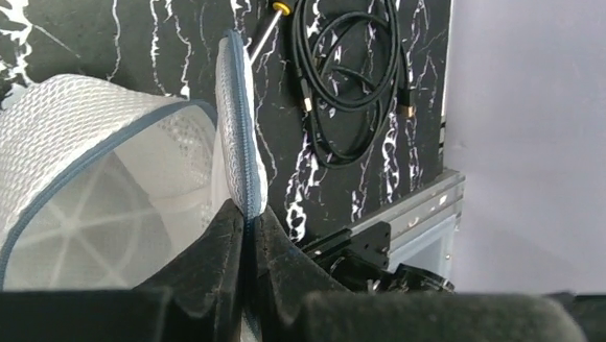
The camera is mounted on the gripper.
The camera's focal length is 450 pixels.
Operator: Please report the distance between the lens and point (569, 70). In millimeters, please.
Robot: 552 millimeters
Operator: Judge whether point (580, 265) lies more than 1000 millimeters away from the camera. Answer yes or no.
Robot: no
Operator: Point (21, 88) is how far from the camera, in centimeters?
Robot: 23.9 centimeters
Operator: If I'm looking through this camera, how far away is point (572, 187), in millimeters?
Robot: 592 millimeters
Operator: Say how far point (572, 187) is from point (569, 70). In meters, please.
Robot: 0.145 meters
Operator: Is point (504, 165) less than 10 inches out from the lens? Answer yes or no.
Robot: no
